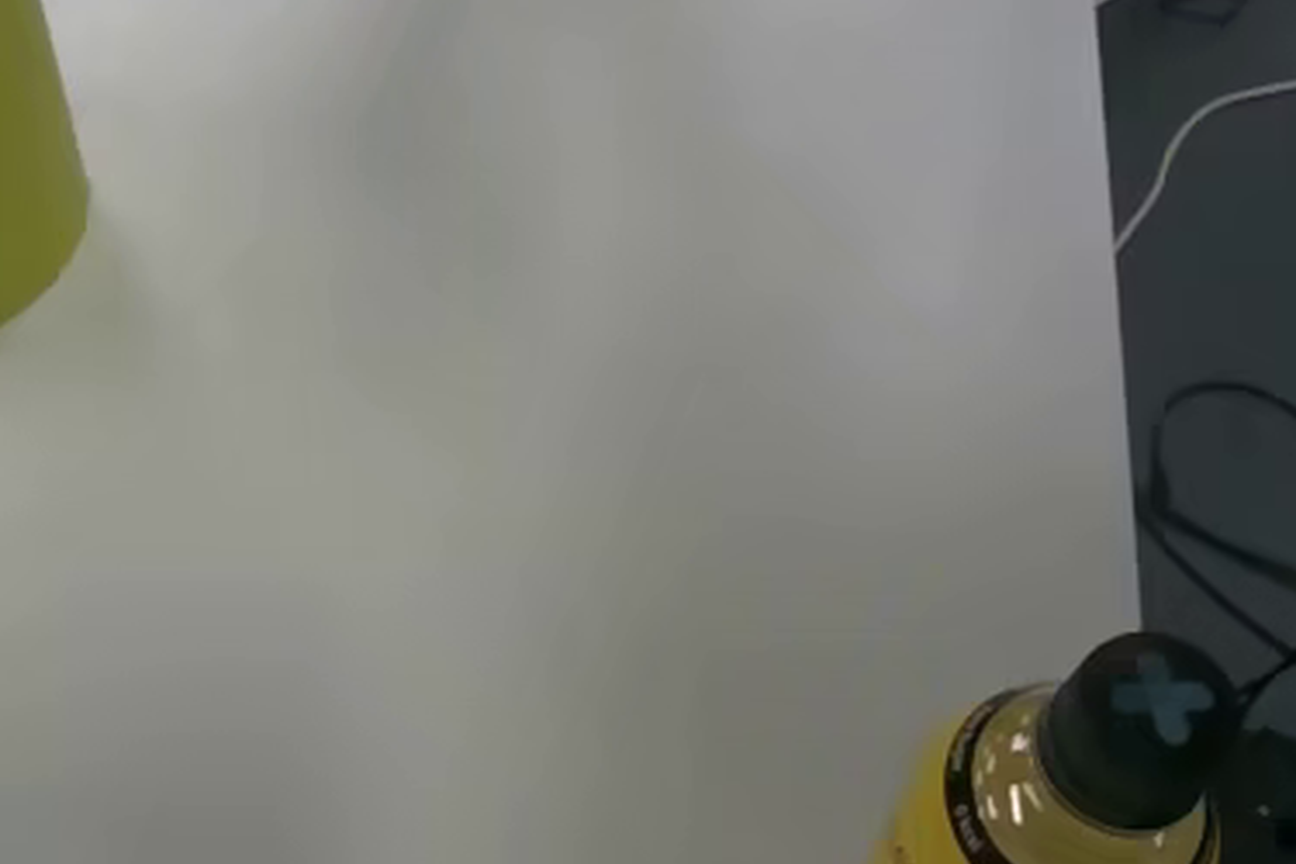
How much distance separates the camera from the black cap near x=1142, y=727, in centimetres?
23
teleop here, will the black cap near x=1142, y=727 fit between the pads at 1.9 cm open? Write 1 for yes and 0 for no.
0
